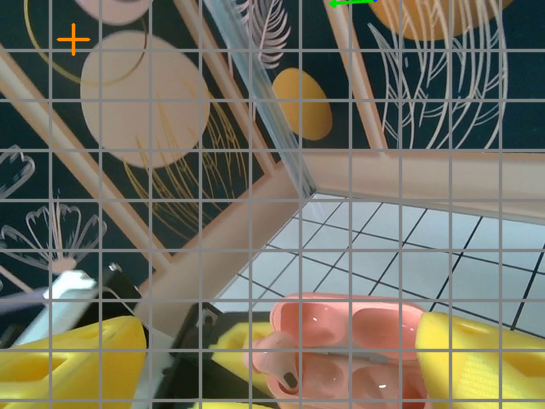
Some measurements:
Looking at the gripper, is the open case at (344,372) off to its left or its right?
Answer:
right
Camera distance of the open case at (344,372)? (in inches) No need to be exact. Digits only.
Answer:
5
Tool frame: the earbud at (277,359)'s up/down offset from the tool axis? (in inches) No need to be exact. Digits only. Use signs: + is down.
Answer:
+1
